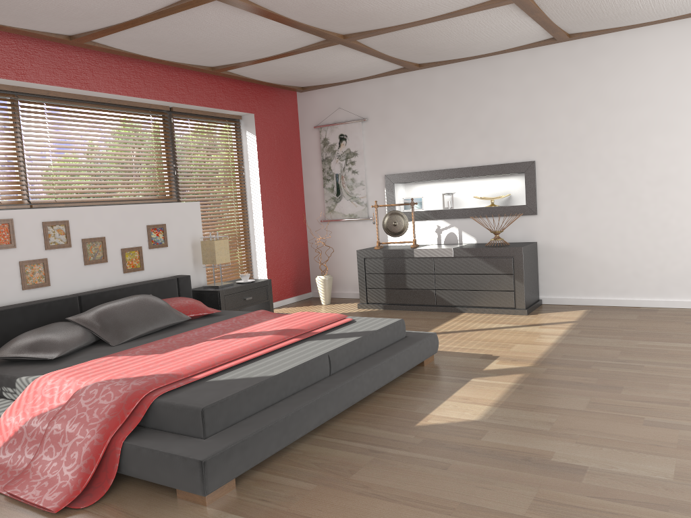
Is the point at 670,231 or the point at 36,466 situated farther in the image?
the point at 670,231

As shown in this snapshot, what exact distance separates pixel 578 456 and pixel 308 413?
3.82ft

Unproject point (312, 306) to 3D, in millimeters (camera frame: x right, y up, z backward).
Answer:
(-356, -518, -6517)

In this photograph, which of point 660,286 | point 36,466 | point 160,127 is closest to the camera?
point 36,466

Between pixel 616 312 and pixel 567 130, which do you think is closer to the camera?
pixel 616 312

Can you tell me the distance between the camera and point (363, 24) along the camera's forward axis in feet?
14.0

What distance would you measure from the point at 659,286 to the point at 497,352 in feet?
6.76

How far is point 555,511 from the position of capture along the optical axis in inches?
80.1

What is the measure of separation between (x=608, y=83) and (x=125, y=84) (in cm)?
414

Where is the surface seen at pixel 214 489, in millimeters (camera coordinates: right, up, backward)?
(-491, -863, -2241)

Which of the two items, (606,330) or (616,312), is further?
(616,312)

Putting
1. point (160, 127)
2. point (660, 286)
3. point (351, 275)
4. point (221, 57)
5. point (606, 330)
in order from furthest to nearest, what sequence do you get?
1. point (351, 275)
2. point (160, 127)
3. point (660, 286)
4. point (221, 57)
5. point (606, 330)

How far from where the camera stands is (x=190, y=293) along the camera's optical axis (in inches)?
204

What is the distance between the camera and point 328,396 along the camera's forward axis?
2.90 meters

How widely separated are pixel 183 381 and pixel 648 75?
459 cm

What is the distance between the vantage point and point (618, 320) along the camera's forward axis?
4.83 meters

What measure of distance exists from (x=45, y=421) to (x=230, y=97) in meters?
4.10

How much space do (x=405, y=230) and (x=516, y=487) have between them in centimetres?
405

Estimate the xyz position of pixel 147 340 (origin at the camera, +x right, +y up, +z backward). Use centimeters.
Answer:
(-126, -52, -381)

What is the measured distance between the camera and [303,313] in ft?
13.5

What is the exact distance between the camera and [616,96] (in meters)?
5.23

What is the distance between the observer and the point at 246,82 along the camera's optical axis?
6243 millimetres

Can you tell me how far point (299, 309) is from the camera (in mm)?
6360
